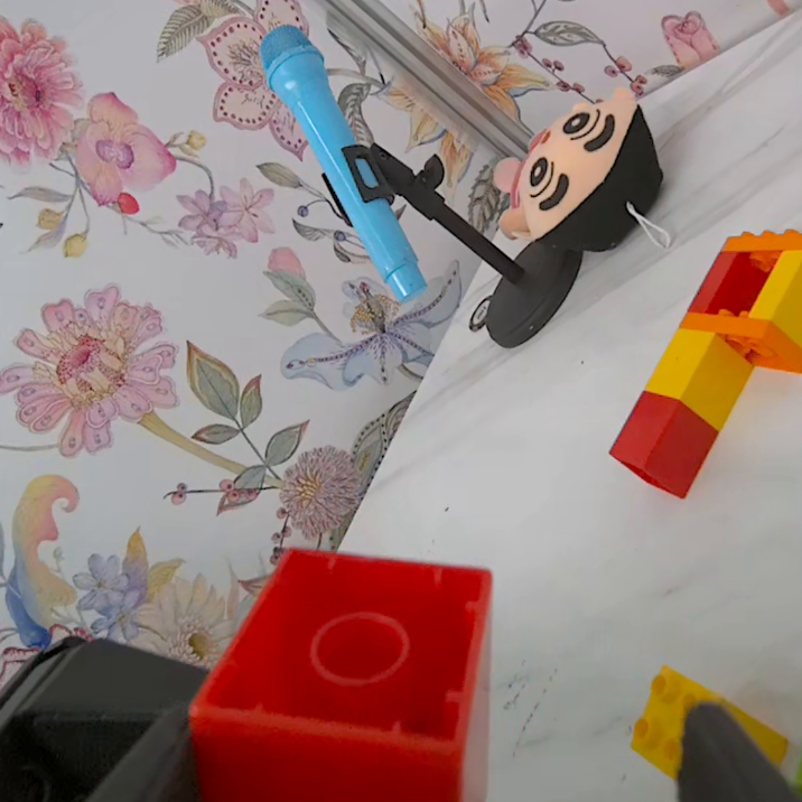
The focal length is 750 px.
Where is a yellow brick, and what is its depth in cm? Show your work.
Pixel: (703, 371)
Endpoints: (665, 353), (739, 395)
Span in pixels = √((739 - 665)² + (395 - 353)²) = 85 px
Actual span ≈ 4.3 cm
Distance from the camera = focal length × actual span / span in pixels = 750 × 4.3 / 85 = 37.9 cm
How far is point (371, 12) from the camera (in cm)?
85.1
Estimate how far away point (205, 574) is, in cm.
75.5
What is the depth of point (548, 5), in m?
0.734
